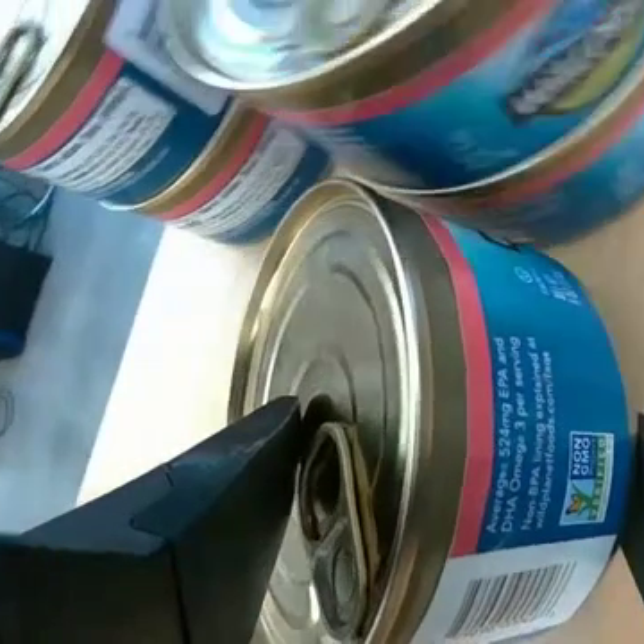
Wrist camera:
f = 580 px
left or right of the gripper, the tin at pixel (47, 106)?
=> My answer: left.
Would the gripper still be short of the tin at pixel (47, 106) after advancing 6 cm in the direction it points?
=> No
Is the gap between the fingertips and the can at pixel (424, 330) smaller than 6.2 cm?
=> Yes
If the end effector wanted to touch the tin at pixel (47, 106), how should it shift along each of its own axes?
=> The gripper should go 9.0 cm to the left, 5.8 cm up and 4.3 cm forward.
